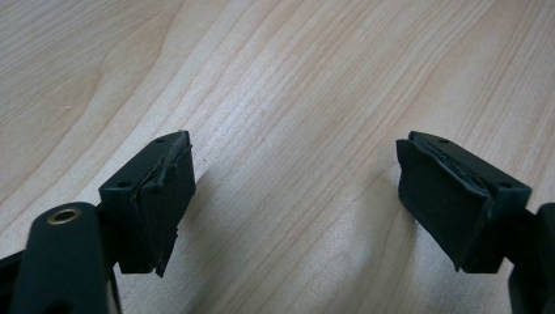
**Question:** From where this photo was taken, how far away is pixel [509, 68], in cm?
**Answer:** 12.6 cm

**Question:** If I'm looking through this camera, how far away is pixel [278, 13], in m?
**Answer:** 0.140 m

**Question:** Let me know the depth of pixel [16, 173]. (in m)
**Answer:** 0.104 m

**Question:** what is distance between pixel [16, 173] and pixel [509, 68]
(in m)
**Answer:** 0.206 m

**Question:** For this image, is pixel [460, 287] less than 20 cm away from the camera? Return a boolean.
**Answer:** true

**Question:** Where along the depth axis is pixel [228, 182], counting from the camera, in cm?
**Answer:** 10.3 cm

